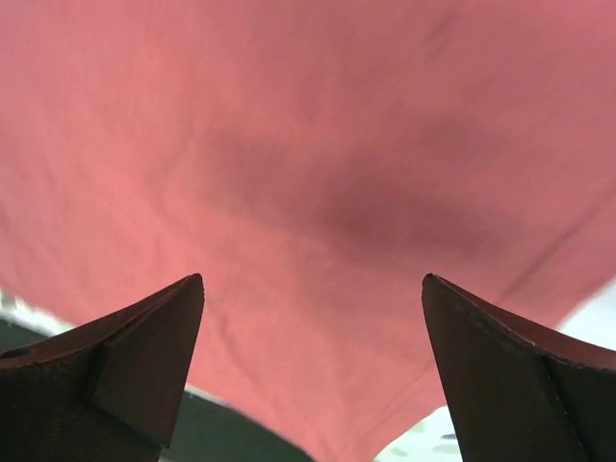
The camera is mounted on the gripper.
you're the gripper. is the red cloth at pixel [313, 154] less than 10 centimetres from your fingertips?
Yep
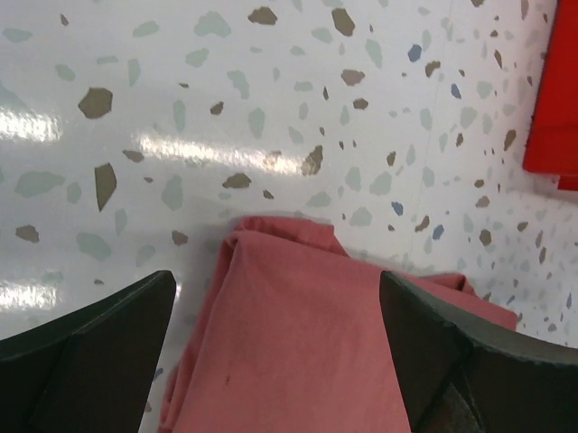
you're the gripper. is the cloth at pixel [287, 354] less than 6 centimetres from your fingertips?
Nope
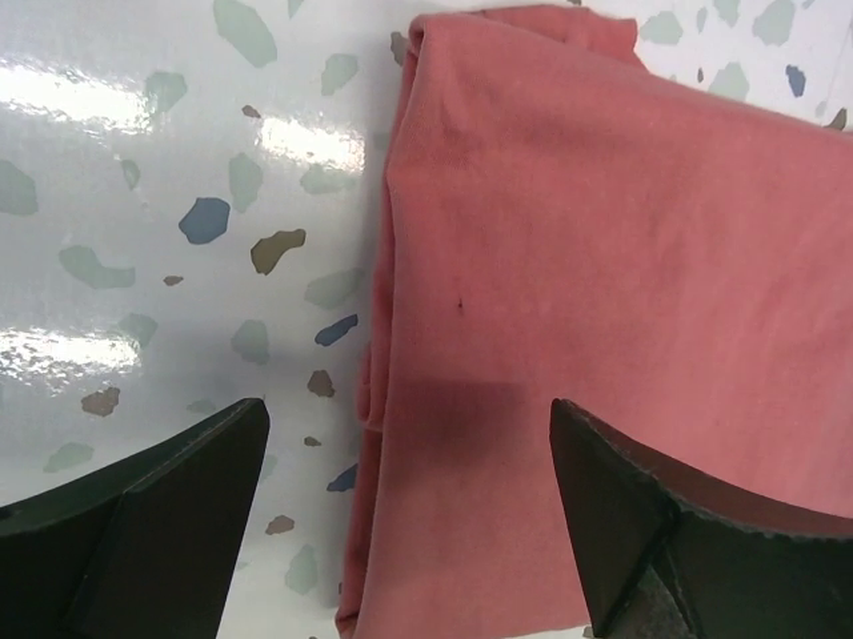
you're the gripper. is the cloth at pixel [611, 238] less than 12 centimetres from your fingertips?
Yep
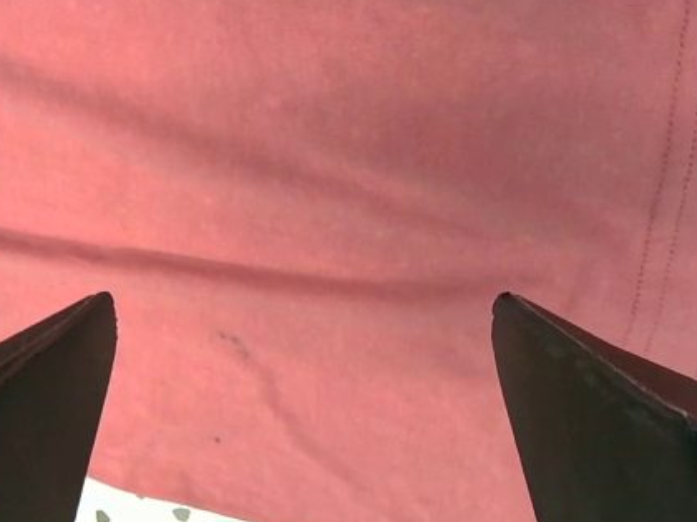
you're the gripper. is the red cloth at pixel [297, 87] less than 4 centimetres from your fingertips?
Nope
